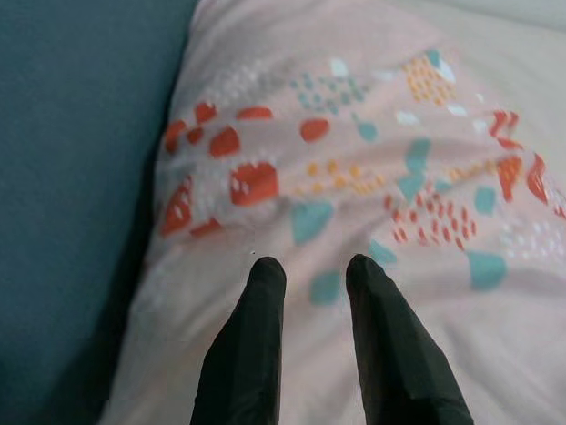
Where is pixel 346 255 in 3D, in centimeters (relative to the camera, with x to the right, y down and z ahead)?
(3.3, 2.3, 19.4)

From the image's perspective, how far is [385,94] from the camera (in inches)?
11.80

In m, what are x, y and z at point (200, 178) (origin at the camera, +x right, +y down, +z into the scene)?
(-0.056, -0.023, 0.254)

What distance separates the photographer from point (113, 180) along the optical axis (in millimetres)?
292

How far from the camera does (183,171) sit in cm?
27.5

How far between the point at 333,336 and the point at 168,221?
0.14 meters

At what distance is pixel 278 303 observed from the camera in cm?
8.7

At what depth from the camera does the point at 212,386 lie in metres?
0.06

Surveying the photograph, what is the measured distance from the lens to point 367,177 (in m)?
0.23

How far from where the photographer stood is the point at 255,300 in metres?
0.08

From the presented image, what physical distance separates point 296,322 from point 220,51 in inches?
10.93

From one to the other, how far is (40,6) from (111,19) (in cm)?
7.4

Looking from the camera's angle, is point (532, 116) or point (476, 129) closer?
point (476, 129)

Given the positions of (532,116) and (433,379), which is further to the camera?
(532,116)

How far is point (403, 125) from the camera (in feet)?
0.90

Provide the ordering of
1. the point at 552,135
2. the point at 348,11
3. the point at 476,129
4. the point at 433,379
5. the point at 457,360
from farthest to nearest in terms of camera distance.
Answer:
the point at 552,135, the point at 348,11, the point at 476,129, the point at 457,360, the point at 433,379

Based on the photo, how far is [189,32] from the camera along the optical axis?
422mm

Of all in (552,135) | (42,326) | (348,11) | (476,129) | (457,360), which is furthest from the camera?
(552,135)

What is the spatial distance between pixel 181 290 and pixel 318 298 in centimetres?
7.8

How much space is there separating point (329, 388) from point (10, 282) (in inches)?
6.85

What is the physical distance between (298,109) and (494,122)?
6.81 inches

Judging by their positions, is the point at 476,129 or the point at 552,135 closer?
the point at 476,129

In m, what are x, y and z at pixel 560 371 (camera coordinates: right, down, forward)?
(0.136, 0.078, 0.180)
